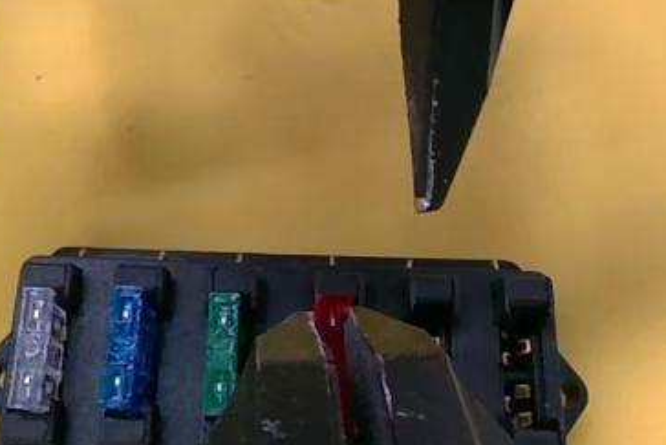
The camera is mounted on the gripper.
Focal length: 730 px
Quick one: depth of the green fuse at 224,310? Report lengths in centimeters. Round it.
Approx. 11 cm.
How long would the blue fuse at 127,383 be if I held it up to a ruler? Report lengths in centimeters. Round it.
Approx. 2 cm.
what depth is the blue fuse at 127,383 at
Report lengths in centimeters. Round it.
Approx. 11 cm.
